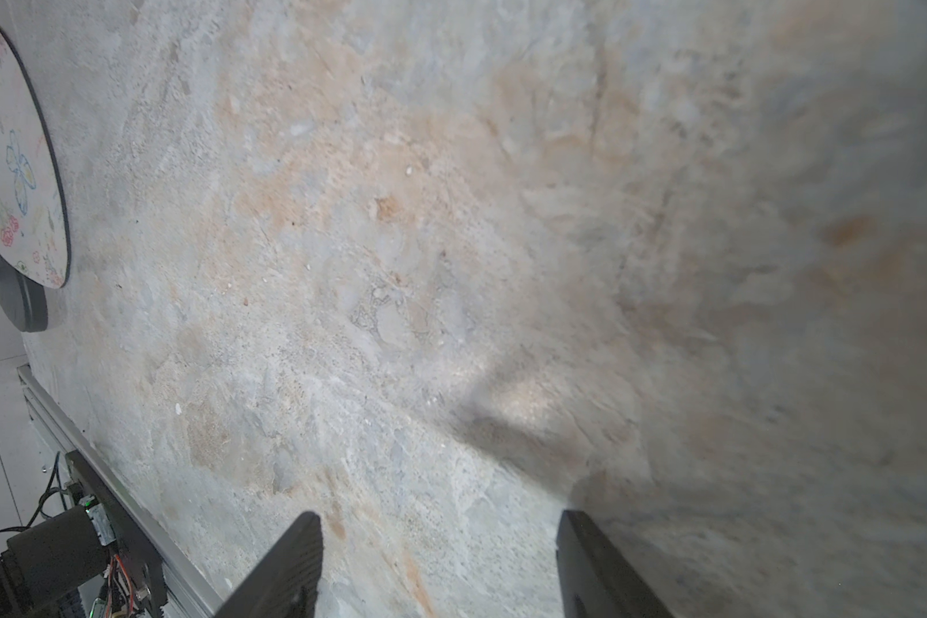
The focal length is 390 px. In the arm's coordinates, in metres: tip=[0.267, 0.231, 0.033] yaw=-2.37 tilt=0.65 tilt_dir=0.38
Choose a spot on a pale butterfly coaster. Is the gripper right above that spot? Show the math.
Pale butterfly coaster: pixel (16, 163)
Spot straight below the gripper: (483, 477)
Gap right in the picture ≈ -0.425 m
Gap up in the picture ≈ 0.097 m
Picture right, in the arm's axes = (cos(yaw), sin(yaw)) = (cos(-2.37), sin(-2.37)) = (-0.717, -0.697)
Picture up, in the arm's axes = (-sin(yaw), cos(yaw)) = (0.697, -0.717)
Move = gap right × picture right + gap up × picture up = -0.425 × (-0.717, -0.697) + 0.097 × (0.697, -0.717) = (0.372, 0.227) m
New position = tip + move = (0.267, 0.231) + (0.372, 0.227) = (0.639, 0.458) m
Distance to move = √(0.372² + 0.227²) = 0.436 m
Lined up (within 0.02 m)? 0.436 ≥ 0.02, so no
